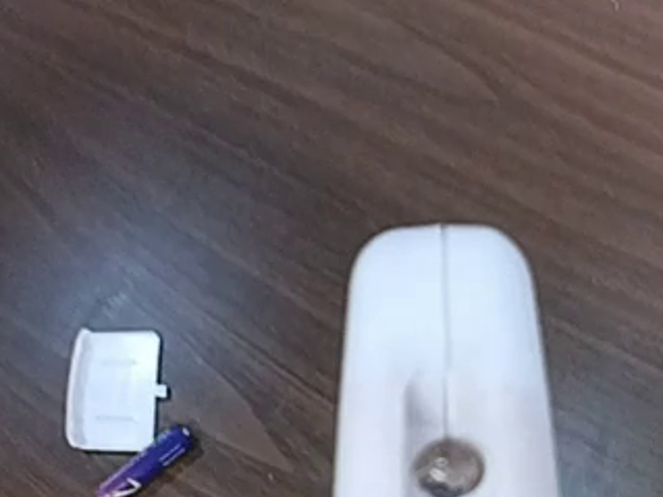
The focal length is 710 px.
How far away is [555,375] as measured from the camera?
0.26 m

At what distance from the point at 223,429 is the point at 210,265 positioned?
7.0cm

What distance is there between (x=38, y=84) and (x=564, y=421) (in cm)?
31.2

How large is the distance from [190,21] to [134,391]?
0.20m

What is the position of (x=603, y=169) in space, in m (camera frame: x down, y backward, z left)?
(-0.034, -0.291, -0.119)

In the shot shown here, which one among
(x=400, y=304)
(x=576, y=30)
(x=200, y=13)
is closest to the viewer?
(x=400, y=304)

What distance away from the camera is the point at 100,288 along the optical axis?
0.976 ft

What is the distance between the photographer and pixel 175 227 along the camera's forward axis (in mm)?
306

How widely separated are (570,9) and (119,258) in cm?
25.4

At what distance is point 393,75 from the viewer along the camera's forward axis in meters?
0.33

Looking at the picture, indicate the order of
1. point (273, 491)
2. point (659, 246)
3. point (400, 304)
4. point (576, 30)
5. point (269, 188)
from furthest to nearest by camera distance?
1. point (576, 30)
2. point (269, 188)
3. point (659, 246)
4. point (273, 491)
5. point (400, 304)

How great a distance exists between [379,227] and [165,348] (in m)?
0.10

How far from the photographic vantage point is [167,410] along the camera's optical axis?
0.27m

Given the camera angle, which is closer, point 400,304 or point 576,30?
point 400,304

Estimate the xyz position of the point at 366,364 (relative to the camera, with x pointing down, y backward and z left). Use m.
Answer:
(0.010, -0.058, -0.003)

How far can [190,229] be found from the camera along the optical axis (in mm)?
304

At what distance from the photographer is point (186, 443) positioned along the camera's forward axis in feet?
0.85

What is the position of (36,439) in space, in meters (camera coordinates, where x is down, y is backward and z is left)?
(0.079, -0.270, 0.124)

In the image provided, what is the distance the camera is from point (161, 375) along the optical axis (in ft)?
0.91

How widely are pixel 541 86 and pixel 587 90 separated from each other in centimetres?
2.2

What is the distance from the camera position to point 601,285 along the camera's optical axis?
267mm

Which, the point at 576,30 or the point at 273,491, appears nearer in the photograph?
the point at 273,491

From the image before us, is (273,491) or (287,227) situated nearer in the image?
(273,491)
